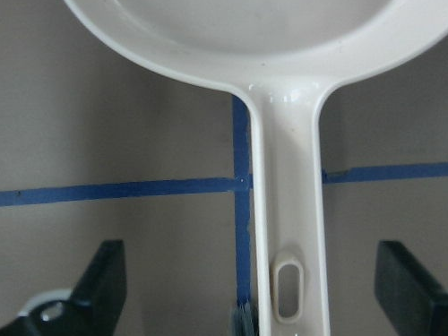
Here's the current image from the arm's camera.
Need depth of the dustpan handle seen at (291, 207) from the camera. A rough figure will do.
8 in
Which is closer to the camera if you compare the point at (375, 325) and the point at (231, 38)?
the point at (231, 38)
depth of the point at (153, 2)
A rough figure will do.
9 in
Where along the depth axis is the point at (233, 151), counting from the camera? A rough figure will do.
10 in
